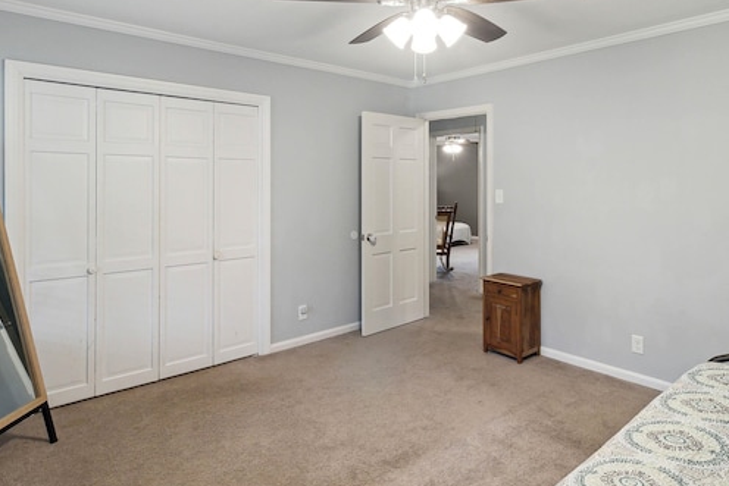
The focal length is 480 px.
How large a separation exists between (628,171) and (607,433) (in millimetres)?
1804

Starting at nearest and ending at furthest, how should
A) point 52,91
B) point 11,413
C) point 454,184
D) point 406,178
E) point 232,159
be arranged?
point 11,413, point 52,91, point 232,159, point 406,178, point 454,184

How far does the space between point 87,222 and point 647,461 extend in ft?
10.6

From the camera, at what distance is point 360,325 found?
4625mm

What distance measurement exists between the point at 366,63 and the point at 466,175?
333 inches

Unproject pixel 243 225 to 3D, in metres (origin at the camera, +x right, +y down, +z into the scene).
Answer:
(-0.96, -0.14, 3.85)

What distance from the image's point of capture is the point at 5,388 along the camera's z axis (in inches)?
98.3

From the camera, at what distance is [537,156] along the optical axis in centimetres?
389

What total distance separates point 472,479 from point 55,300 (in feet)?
8.76

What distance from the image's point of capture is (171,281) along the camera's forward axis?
11.5 ft

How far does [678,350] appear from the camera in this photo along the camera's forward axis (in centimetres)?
317

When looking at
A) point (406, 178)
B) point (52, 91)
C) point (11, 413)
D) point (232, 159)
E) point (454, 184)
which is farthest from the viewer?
point (454, 184)

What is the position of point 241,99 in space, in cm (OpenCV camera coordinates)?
(-95, -111, 374)

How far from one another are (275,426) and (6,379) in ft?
4.61

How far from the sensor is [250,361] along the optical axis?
3855 mm

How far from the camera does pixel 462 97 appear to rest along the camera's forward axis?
444cm

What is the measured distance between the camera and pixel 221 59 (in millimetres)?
3645

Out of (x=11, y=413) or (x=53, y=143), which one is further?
(x=53, y=143)

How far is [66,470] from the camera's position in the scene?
2.38 meters

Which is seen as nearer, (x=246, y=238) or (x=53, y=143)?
(x=53, y=143)

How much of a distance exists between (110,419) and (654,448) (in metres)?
2.85

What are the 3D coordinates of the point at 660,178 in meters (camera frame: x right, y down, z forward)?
(2.00, -0.44, 3.20)

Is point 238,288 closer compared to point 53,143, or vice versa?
point 53,143
